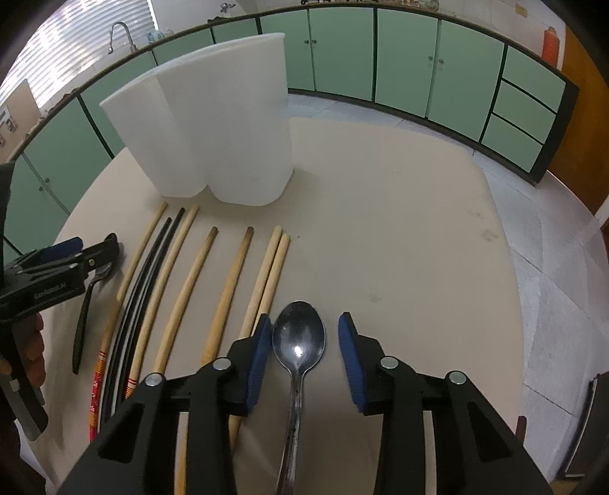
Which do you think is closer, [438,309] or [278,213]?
[438,309]

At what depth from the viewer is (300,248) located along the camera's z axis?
0.15 metres

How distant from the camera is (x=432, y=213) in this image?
155mm

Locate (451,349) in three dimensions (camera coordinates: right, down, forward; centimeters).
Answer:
(8.3, 5.1, 10.6)

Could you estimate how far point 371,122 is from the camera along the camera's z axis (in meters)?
1.16

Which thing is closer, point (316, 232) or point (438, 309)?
point (438, 309)

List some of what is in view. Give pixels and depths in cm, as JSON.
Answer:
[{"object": "white two-compartment holder", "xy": [213, 130], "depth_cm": 11.3}, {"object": "beige table", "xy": [399, 229], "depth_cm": 15.0}, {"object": "metal spoon", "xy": [298, 341], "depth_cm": 11.3}]

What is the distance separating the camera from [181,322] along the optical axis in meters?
0.13

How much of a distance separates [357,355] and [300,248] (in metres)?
0.08

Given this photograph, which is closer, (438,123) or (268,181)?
(268,181)

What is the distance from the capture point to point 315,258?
5.70 inches

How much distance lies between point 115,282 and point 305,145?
0.717 feet

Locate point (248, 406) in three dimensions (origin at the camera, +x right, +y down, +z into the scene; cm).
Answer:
(-1.8, 4.8, 6.4)

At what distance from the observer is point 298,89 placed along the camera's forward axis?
1468 millimetres

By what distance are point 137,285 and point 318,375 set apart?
5.69 inches

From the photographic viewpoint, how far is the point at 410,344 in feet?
0.36

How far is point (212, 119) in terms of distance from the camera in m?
0.10

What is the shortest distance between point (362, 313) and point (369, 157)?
5.69 inches
